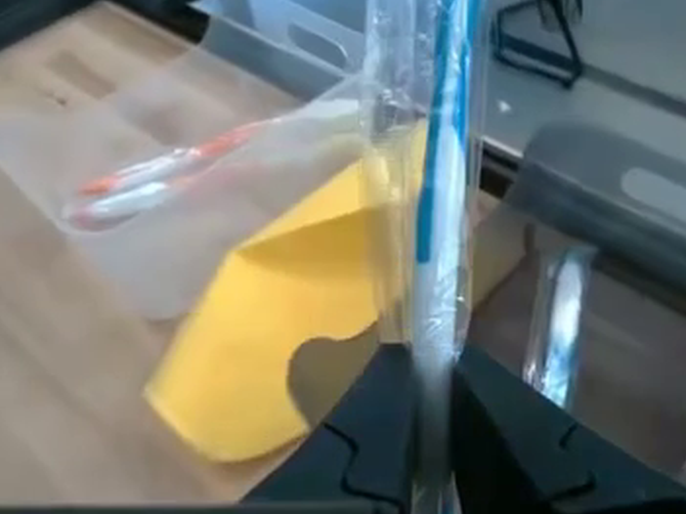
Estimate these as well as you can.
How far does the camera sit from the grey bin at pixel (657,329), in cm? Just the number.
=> 30.7
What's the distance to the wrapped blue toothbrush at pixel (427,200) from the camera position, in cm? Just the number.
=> 10.7
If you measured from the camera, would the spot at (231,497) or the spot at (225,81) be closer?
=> spot at (231,497)
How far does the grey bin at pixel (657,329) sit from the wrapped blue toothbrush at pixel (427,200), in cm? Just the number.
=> 25.0
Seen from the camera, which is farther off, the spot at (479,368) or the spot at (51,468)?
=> spot at (51,468)
